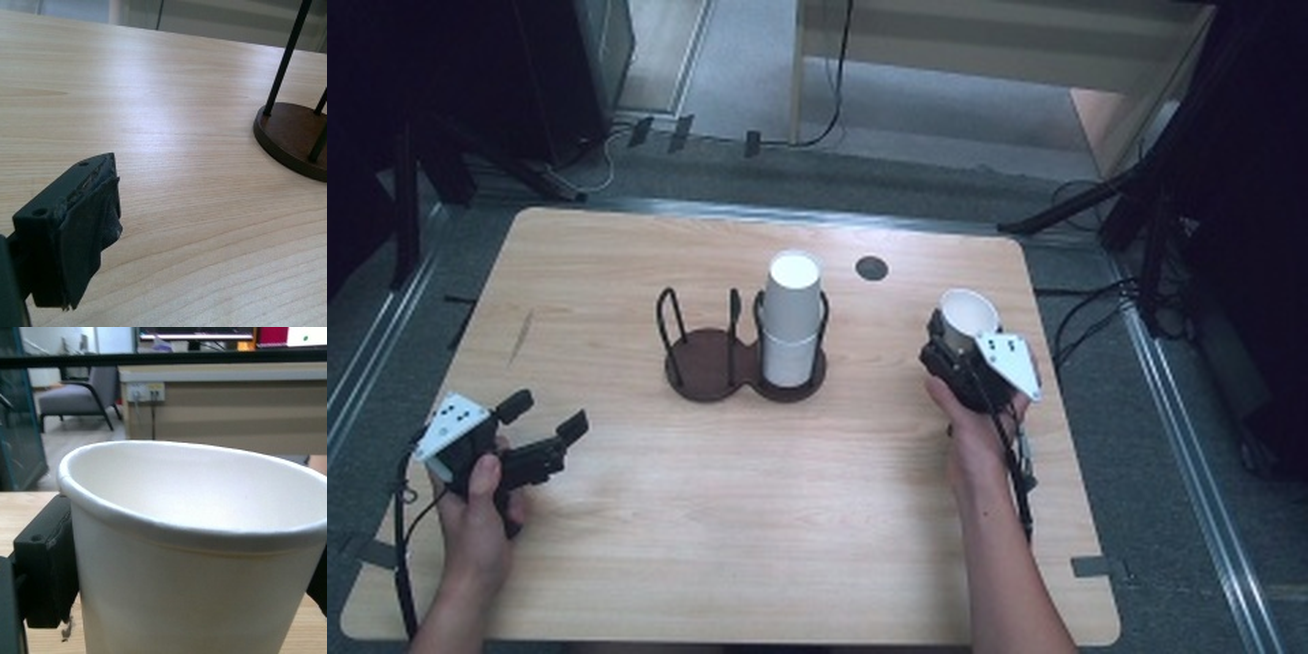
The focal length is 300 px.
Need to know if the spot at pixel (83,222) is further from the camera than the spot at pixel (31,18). no
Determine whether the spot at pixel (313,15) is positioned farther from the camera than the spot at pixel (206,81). yes
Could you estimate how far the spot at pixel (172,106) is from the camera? roughly 26.4 centimeters
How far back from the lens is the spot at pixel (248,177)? roughly 20.3 centimeters
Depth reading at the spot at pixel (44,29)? roughly 35.1 centimeters
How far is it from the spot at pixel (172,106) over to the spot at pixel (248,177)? roughly 10.0 centimeters
